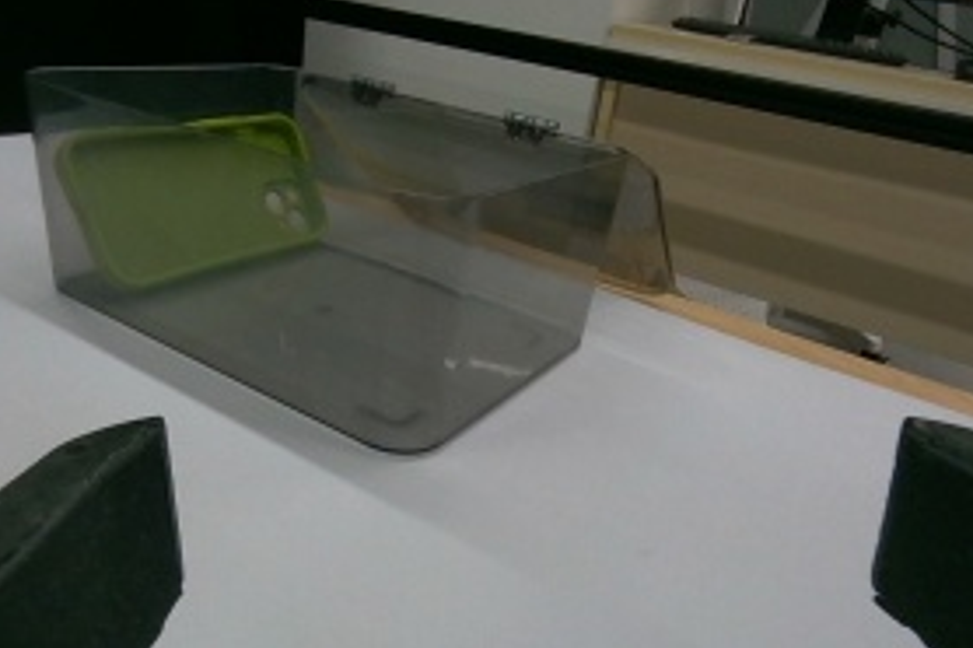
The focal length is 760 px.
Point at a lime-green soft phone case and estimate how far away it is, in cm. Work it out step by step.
Position in the image: (194, 197)
Edges: (173, 126), (212, 268)
Size in the image = sqrt((212 - 173)**2 + (268 - 126)**2) = 147 px
Physical size ~ 5.4 cm
Distance = focal length * physical size / size in the image = 760 * 5.4 / 147 = 27.9 cm
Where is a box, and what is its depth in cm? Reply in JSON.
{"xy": [351, 236], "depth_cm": 25.4}
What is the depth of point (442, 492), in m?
0.270
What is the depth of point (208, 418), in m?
0.291
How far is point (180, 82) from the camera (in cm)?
39.3
